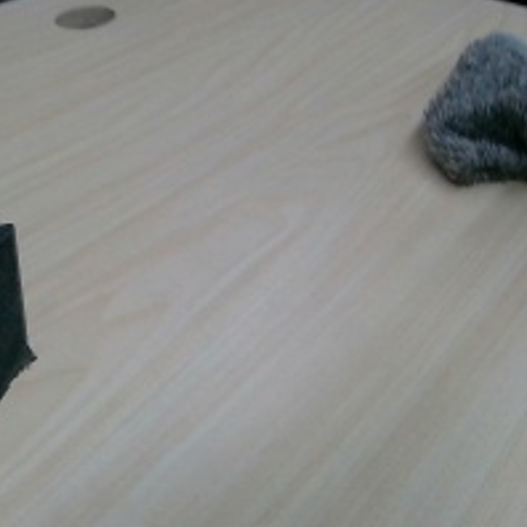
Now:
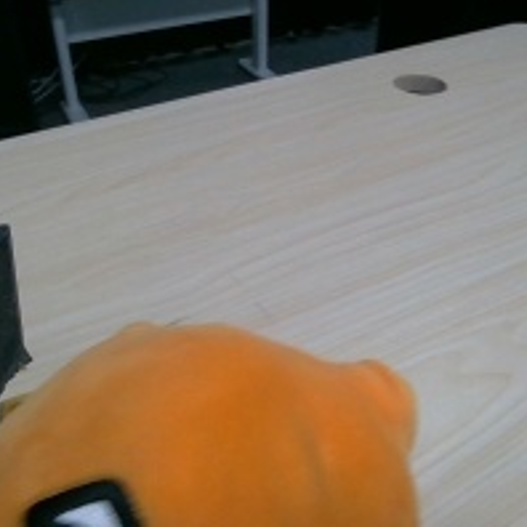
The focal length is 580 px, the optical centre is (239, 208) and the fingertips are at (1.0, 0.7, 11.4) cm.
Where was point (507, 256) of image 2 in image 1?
[124, 210]
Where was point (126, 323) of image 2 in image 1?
out of view
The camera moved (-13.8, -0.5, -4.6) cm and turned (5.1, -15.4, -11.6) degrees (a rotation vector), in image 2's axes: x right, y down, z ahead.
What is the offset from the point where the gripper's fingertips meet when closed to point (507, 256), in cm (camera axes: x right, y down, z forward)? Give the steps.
In image 1: (124, 210)
Lens distortion: small
Without the rotation = (124, 210) rotated by (-5.1, 15.4, 11.6) degrees = (277, 254)
Shift in x = 277 - 507 = -230 px
Pixels from centre = 277 - 239 = 38 px
Depth = (focal length * move right - pixels from centre * move ahead) / shift = (580 * (-13.8) - 38 * (-4.6)) / (-230) = (-8004 - (-174.8)) / (-230) = -7829.2 / (-230) = 34.0 cm
Right of the camera = (x - centre x) * depth / focal length = (507 - 239) * 34.0 / 580 = 15.7 cm
Down from the camera = (y - centre y) * depth / focal length = (256 - 208) * 34.0 / 580 = 2.8 cm
Offset = (right, down, depth) - fingertips = (15.7, 2.8, 34.0) - (1.0, 0.7, 11.4) = (14.7, 2.1, 22.6) cm
Would the fingertips close on that exact spot? no
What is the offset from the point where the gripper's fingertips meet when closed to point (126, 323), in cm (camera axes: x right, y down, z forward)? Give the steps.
In image 1: out of view, so can't triangulate
Depth ~ 30.4 cm
Right of the camera = (x - centre x) * depth / focal length = (126 - 239) * 30.4 / 580 = -5.9 cm
Down from the camera = (y - centre y) * depth / focal length = (323 - 208) * 30.4 / 580 = 6.0 cm
Offset = (right, down, depth) - fingertips = (-5.9, 6.0, 30.4) - (1.0, 0.7, 11.4) = (-6.9, 5.3, 19.0) cm
Would the fingertips close on that exact spot? no
